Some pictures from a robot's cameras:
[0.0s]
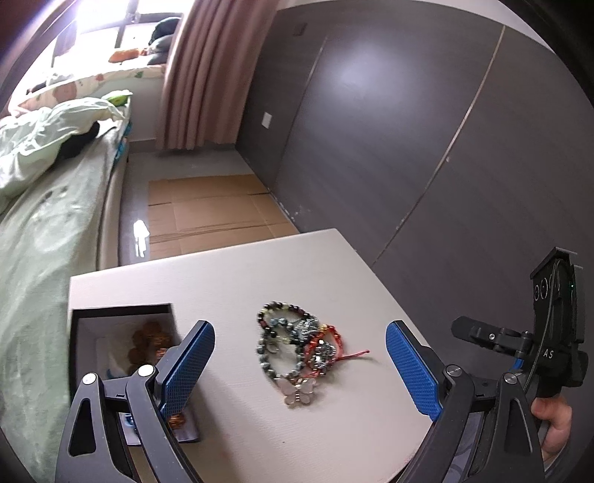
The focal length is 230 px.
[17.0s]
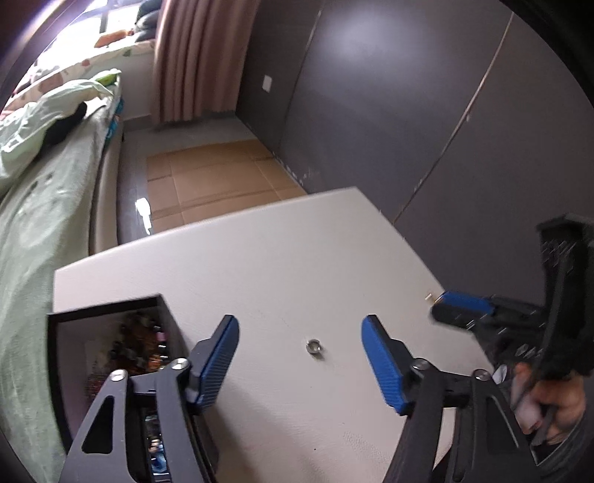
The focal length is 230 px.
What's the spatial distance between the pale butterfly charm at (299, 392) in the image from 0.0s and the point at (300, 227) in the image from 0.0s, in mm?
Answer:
929
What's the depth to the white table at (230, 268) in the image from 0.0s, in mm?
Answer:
282
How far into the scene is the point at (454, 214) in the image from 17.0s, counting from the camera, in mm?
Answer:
502
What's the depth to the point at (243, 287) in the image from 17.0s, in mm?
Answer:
203
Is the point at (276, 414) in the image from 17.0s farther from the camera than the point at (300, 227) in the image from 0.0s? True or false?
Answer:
False.
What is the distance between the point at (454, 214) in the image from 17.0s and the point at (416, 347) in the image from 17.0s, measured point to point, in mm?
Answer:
467
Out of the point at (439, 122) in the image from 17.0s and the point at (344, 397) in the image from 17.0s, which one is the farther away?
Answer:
point at (439, 122) in the image from 17.0s
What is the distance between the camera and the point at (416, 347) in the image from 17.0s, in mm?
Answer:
207
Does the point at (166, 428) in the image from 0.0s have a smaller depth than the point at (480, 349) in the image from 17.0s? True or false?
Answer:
True.
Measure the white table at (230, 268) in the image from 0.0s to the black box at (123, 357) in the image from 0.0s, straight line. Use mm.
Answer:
172
